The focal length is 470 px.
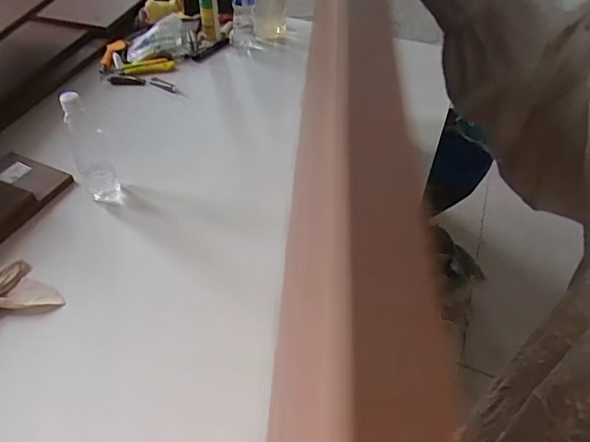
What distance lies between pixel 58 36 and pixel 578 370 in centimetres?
154.2

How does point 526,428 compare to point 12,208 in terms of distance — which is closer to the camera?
point 526,428

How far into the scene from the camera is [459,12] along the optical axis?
36.0 cm

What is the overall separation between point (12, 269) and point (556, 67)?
84.5 centimetres

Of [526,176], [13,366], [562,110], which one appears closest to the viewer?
[562,110]

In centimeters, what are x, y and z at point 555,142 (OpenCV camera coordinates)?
(21.6, -6.5, 39.0)

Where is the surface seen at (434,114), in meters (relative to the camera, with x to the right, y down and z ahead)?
(0.316, -0.242, 1.063)

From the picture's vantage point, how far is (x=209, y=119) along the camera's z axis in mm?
1314

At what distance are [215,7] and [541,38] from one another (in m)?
1.095

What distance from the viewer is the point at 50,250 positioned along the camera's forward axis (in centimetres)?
83.4

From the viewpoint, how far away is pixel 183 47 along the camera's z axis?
1338 mm

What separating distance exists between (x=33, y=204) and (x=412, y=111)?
0.794m

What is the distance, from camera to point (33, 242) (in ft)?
2.752

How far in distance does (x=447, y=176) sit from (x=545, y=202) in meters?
0.896

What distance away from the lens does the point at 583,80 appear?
36.2cm

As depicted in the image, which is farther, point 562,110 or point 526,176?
point 526,176

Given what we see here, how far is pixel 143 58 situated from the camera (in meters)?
1.311

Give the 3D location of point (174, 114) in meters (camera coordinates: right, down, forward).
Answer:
(-0.330, -0.291, 1.288)

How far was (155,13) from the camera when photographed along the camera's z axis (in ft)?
4.737

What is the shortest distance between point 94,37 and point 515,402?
1.478 m

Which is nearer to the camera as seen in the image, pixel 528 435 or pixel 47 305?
pixel 528 435

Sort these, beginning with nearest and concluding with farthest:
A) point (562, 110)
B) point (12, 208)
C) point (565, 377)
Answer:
point (565, 377), point (562, 110), point (12, 208)

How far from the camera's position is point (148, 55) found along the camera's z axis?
4.317 ft
